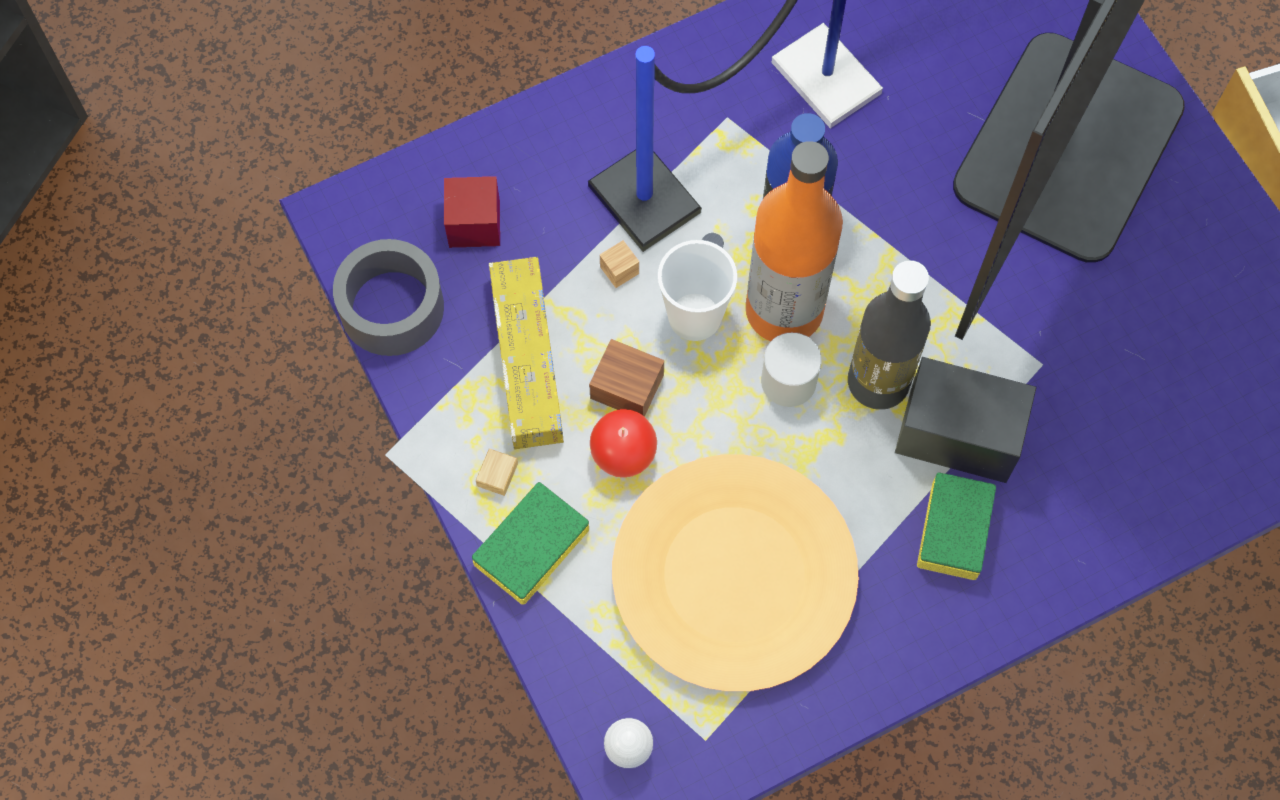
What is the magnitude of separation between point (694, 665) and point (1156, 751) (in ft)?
3.325

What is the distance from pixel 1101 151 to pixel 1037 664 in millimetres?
862

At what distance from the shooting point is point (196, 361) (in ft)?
8.844

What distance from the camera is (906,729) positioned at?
8.223 feet

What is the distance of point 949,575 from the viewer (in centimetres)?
176.7

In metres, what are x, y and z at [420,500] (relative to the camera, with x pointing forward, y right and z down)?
(2.621, -0.297, 0.136)

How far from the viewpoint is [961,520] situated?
1.755m

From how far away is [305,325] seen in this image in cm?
271.6

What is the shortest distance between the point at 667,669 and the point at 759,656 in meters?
0.084

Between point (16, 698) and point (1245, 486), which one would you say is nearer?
point (1245, 486)

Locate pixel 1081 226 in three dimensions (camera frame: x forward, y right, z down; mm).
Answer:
(1886, 430, -169)

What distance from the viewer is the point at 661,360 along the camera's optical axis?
1.804 m

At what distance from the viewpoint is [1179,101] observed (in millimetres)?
1937

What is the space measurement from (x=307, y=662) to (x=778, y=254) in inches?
44.39

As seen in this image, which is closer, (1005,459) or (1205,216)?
(1005,459)

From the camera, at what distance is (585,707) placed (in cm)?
172.3

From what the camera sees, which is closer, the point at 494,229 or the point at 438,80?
the point at 494,229
